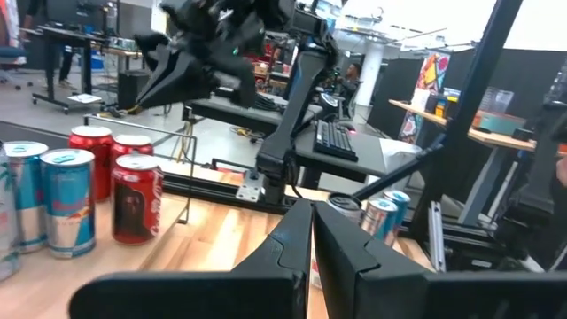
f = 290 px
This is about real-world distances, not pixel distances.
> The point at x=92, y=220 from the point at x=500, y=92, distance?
2909 mm.
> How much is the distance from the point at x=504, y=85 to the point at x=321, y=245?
3268 mm.
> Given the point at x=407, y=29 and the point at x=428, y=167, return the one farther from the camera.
The point at x=407, y=29.
